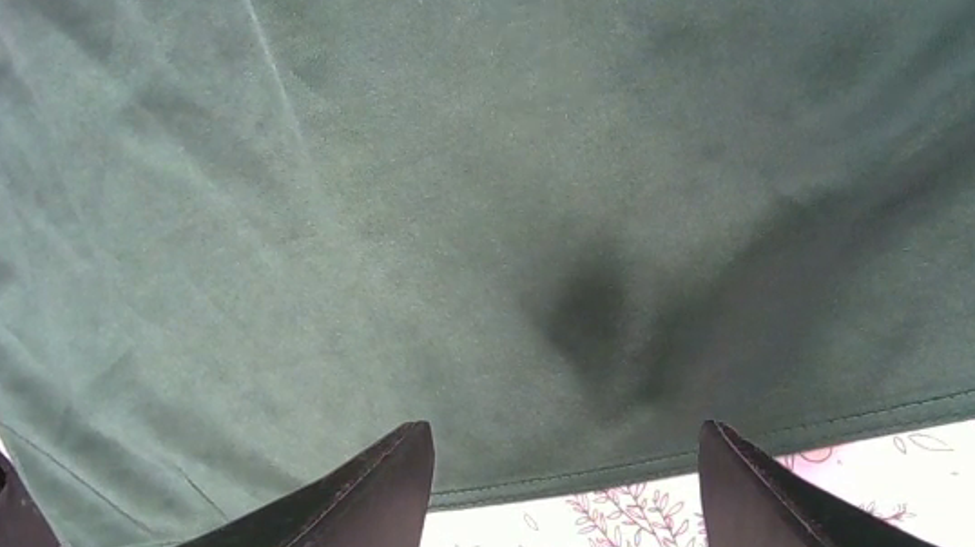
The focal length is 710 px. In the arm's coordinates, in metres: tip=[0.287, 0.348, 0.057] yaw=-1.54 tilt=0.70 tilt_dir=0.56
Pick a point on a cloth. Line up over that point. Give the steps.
Cloth: pixel (566, 183)
Where the gripper would land: (626, 380)
Offset right in the picture ≈ -0.016 m
Offset up in the picture ≈ 0.050 m
Picture right, in the arm's axes = (cos(yaw), sin(yaw)) = (cos(-1.54), sin(-1.54)) = (0.031, -1.000)
Picture up, in the arm's axes = (-sin(yaw), cos(yaw)) = (1.000, 0.031)
Move = offset right × picture right + offset up × picture up = -0.016 × (0.031, -1.000) + 0.050 × (1.000, 0.031) = (0.050, 0.018) m
New position = tip + move = (0.287, 0.348) + (0.050, 0.018) = (0.337, 0.366) m
Length of the move = √(0.050² + 0.018²) = 0.053 m
Lined up already (within 0.02 m)? 0.053 ≥ 0.02, so no
